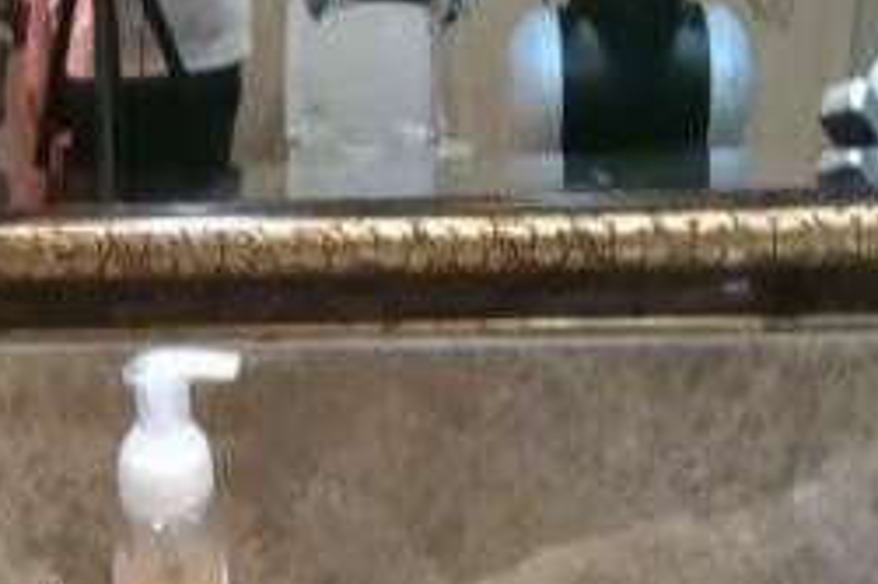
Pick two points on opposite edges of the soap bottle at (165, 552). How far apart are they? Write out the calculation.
Real size ≈ 4.7 cm
Edges: (117, 552), (225, 552)
Apparent size = 225 - 117 = 108 px
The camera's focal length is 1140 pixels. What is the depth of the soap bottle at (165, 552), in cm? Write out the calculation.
Depth = focal length × real size / apparent size = 1140 × 4.7 / 108 = 49.6 cm
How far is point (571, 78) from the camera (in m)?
1.21
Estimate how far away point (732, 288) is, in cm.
55.6
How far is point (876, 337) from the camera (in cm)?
55.2
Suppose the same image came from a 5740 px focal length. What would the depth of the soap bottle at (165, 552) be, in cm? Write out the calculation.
Depth = focal length × real size / apparent size = 5740 × 4.7 / 108 = 249.8 cm
